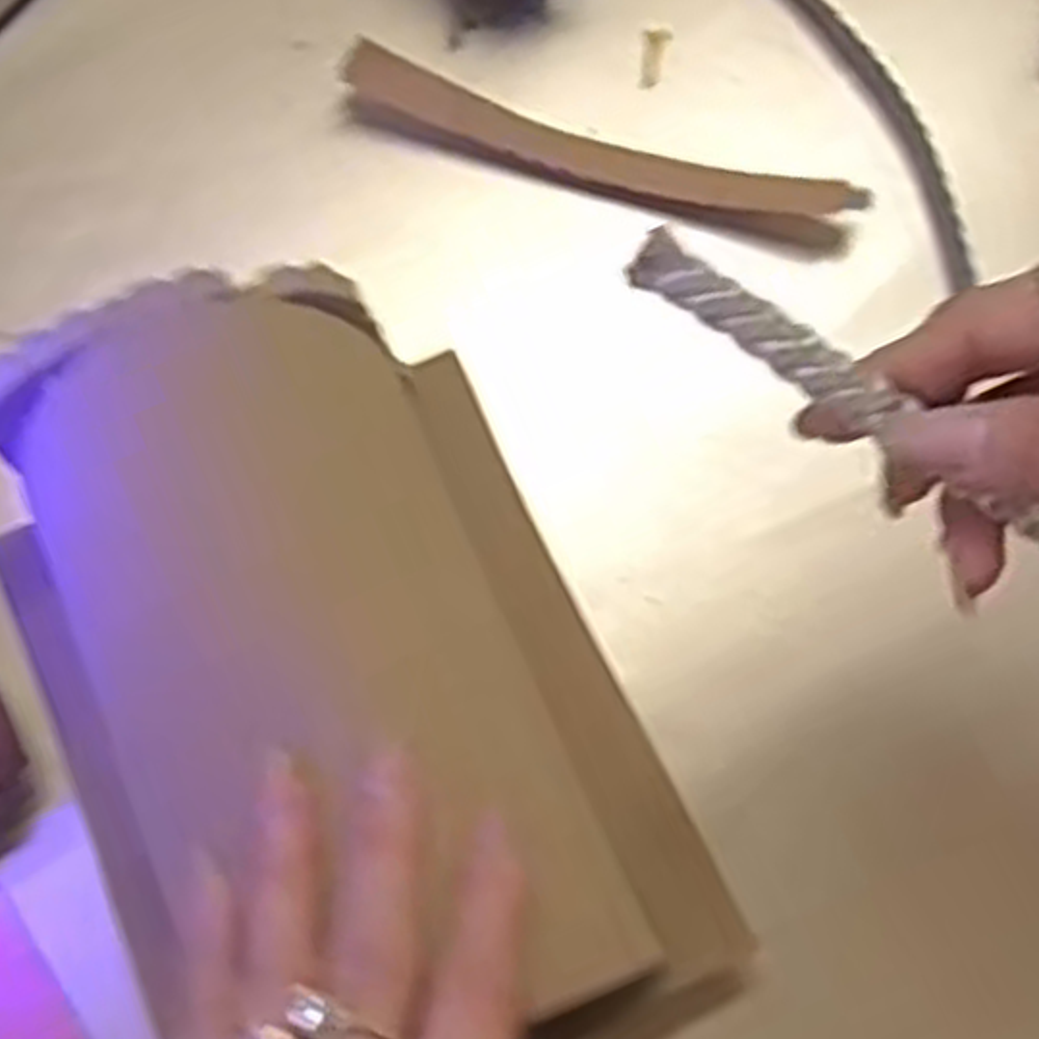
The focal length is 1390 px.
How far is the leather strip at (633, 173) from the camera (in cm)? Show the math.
Edge pixels: (338, 76), (845, 227)
Physical size ≈ 18.7 cm
Size in pixels = √((845 - 338)² + (227 - 76)²) = 529 px
Depth = focal length × physical size / size in pixels = 1390 × 18.7 / 529 = 49.1 cm
